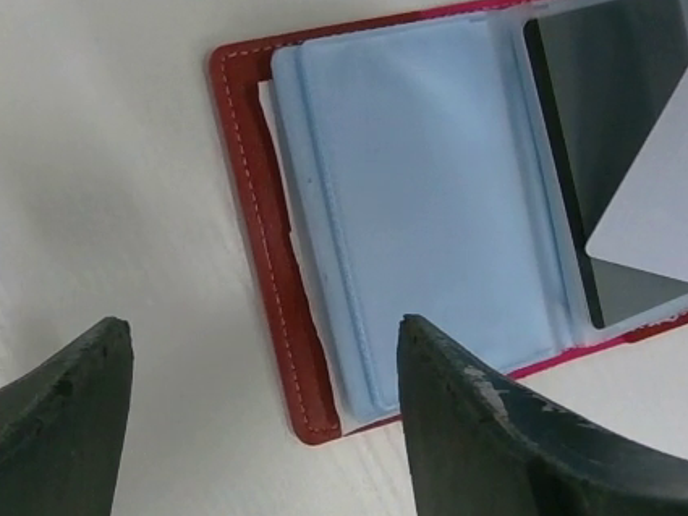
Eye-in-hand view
**the depth at the spot at column 606, row 102 in centimeters? A rough figure will do.**
20

**camera to the spot at column 10, row 372 distance pls
(Unit: centimeters) A rough figure will do.**
16

**How far apart, point to point, are the spot at column 637, row 476 and the spot at column 376, row 183 in centimeters? A rough figure will do.**
11

